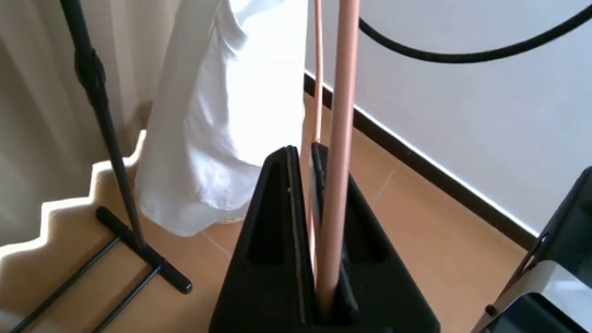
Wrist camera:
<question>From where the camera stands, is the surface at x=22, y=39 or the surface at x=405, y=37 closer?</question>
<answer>surface at x=22, y=39</answer>
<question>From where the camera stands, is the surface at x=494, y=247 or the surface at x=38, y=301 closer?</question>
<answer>surface at x=38, y=301</answer>
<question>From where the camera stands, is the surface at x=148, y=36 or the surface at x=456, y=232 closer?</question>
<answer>surface at x=148, y=36</answer>
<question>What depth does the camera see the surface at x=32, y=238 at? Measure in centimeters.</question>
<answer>103.9</answer>
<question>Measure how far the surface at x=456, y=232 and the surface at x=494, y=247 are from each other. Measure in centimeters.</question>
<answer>17.7</answer>
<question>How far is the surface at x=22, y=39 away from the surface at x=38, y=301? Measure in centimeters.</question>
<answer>75.7</answer>
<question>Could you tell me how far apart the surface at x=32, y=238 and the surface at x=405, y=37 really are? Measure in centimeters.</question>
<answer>140.4</answer>
